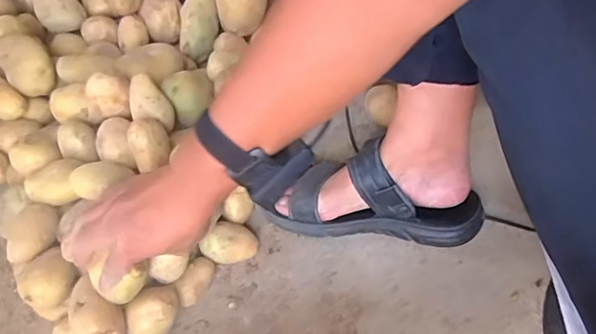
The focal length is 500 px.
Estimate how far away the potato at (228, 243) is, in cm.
61.5
